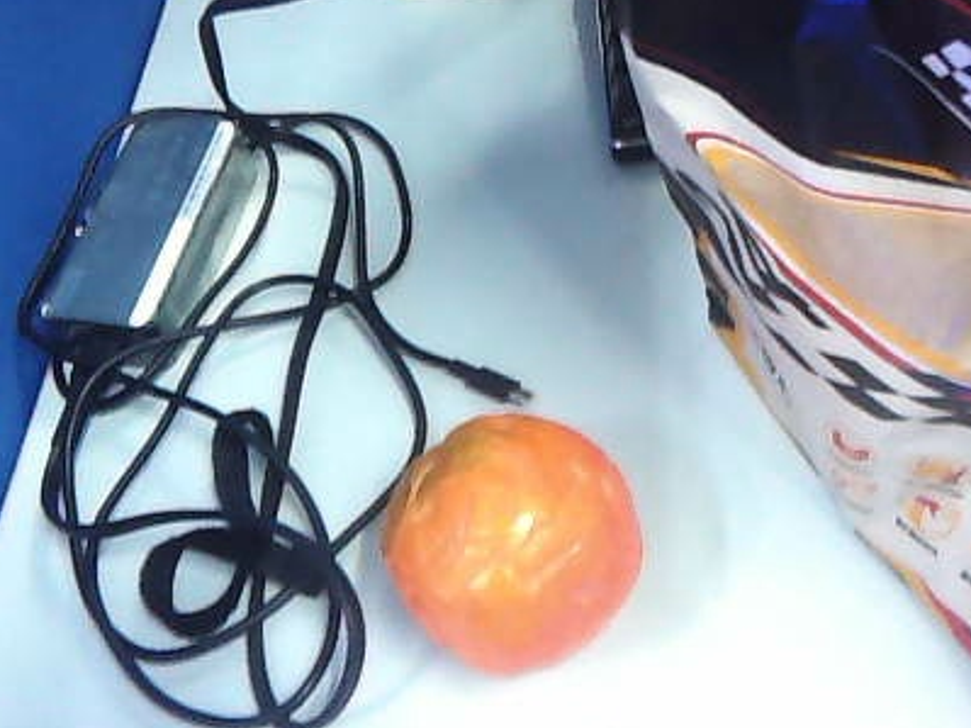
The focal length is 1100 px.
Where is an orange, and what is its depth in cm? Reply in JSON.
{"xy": [512, 529], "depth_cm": 29.4}
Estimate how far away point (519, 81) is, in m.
0.510
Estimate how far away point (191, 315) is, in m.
0.435
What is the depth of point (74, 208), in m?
0.456
